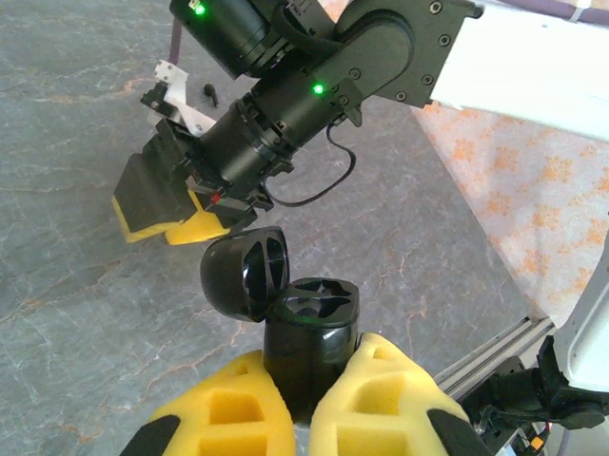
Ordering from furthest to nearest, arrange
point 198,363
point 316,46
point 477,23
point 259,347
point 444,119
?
point 444,119
point 259,347
point 198,363
point 316,46
point 477,23

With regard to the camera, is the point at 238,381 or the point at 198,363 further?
the point at 198,363

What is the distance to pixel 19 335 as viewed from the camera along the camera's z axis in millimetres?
255

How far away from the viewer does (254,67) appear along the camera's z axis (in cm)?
24.3

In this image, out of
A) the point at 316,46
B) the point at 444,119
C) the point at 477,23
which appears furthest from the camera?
the point at 444,119

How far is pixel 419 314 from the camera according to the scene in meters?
0.514

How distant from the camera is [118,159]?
36.9 centimetres

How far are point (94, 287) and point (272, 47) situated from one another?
0.227m

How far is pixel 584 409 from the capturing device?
40.1cm

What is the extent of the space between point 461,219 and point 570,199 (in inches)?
7.85

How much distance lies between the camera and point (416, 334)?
489mm

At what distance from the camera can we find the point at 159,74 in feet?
0.978

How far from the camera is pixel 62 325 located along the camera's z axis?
27.2cm

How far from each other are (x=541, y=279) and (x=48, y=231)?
830mm

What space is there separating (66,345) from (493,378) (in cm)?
52.0

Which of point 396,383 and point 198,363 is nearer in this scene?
point 396,383

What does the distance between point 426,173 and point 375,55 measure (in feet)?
1.944

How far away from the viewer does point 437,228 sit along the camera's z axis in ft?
2.174

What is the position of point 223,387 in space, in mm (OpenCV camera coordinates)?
(-15, 32, 74)

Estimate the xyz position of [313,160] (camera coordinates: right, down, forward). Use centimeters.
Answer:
(2.0, -10.2, 55.2)

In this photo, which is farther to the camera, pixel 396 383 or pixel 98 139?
pixel 98 139

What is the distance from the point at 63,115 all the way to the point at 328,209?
0.322 metres

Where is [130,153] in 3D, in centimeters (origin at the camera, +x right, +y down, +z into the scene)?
(-17.2, -7.7, 38.0)
